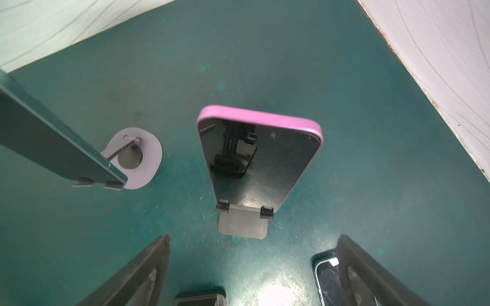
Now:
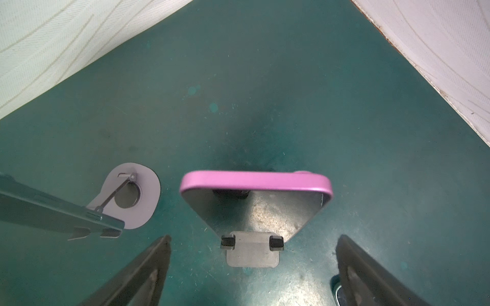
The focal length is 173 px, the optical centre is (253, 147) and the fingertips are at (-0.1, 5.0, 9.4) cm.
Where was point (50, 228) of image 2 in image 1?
[59, 171]
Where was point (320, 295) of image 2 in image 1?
[301, 270]
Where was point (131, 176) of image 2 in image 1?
[135, 139]
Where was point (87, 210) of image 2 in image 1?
[99, 154]
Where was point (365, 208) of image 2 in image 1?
[349, 197]
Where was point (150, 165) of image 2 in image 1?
[155, 133]
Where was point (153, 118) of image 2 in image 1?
[162, 89]
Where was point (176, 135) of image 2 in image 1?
[183, 107]
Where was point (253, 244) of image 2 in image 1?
[244, 216]
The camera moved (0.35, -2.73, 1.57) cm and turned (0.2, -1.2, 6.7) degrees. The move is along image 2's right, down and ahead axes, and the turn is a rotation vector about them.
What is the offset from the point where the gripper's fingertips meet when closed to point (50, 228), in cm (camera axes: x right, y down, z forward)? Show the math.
Same point in image 1: (59, 171)
Lens distortion: small, but non-square pixels can throw off triangulation
Depth: about 16.8 cm
Right of the camera: about -19.9 cm
Down from the camera: about 7.4 cm
Offset = (right, down, depth) - fingertips = (-19.9, 7.4, 16.8) - (-0.1, 5.0, 9.4) = (-19.8, 2.4, 7.4) cm
Is that point where the fingertips would close? no
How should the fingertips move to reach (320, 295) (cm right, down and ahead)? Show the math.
Same point in image 1: (301, 270)
Lens distortion: small
With the camera's turn undone = (301, 270) rotated by (-0.2, 1.2, -6.7) degrees = (319, 265)
Shift in y = 265 - 295 = -30 px
Pixels from centre = 265 - 147 = 118 px
Depth = (focal length * move down - pixels from centre * move ahead) / shift = (173 * (-2.73) - 118 * 1.57) / (-30) = (-472.29 - 185.26) / (-30) = -657.55 / (-30) = 21.9 cm
Right of the camera: about 8.4 cm
Down from the camera: about 17.7 cm
Offset = (right, down, depth) - fingertips = (8.4, 17.7, 21.9) - (-0.1, 5.0, 9.4) = (8.5, 12.7, 12.5) cm
Is that point where the fingertips would close? no
